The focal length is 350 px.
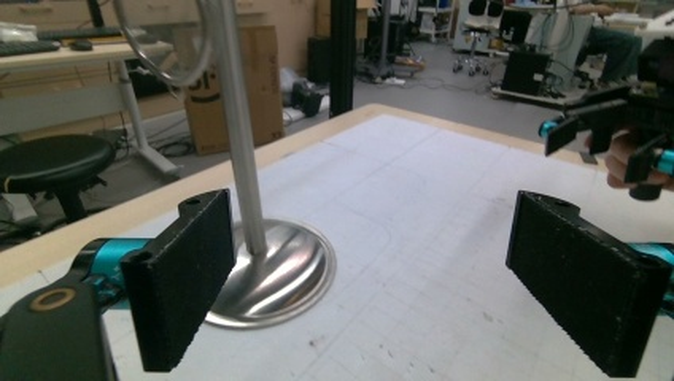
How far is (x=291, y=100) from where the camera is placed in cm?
257.6

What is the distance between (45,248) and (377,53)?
3634 millimetres

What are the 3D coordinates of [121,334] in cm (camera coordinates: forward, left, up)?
(26.8, 16.9, -11.3)

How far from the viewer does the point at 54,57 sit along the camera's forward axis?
3.771 ft

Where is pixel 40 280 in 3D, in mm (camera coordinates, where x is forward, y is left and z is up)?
(312, 271, -82)

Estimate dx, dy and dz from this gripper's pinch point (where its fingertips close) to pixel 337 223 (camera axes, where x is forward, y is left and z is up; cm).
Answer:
(28.0, 0.9, -3.0)

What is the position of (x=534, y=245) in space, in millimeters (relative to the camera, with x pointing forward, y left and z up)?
(88, -51, -14)

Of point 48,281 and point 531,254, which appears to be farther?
point 48,281

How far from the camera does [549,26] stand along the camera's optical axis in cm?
293.5

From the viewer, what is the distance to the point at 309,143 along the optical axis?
1.964 feet

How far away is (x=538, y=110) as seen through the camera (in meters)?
2.83

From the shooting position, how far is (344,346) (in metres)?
0.26

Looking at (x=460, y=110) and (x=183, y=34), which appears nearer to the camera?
(x=183, y=34)

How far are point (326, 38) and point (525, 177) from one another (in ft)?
9.71

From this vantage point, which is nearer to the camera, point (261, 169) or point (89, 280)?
point (89, 280)

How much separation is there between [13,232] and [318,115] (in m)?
1.82

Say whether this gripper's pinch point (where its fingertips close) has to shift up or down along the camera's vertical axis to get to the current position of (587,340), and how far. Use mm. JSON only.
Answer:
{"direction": "down", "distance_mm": 24}

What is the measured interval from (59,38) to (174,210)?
152.0cm

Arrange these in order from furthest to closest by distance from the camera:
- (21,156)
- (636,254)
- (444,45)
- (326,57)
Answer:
(444,45) → (326,57) → (21,156) → (636,254)

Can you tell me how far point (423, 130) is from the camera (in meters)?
0.64

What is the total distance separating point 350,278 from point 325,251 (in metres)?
0.04

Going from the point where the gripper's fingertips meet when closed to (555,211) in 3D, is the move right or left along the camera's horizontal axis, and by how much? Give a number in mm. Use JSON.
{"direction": "right", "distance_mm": 42}

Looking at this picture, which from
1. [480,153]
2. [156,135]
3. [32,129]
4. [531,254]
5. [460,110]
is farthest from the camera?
[460,110]

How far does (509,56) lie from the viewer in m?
2.89

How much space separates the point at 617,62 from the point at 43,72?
4.47 m

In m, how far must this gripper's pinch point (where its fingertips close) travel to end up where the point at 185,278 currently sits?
0.06

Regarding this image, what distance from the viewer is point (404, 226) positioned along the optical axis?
0.39 m
